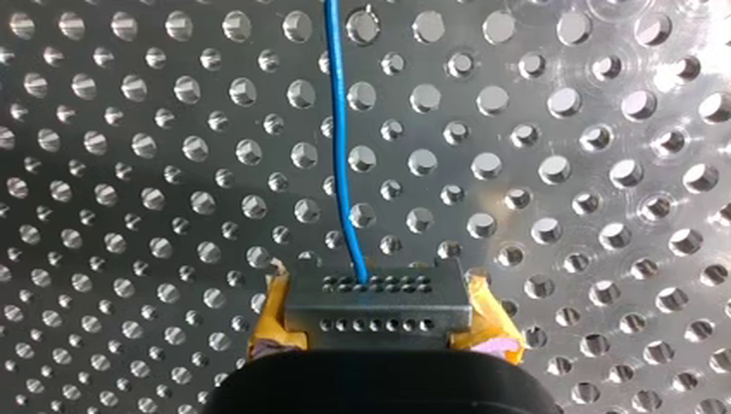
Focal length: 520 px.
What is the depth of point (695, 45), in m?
0.138
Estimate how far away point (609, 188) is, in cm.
15.6
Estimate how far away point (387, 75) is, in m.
0.158
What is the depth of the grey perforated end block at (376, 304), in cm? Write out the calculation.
Actual span ≈ 4.0 cm
Endpoints: (287, 304), (469, 304)
Span in pixels = 469 - 287 = 182 px
Distance = focal length · actual span / span in pixels = 520 · 4.0 / 182 = 11.4 cm
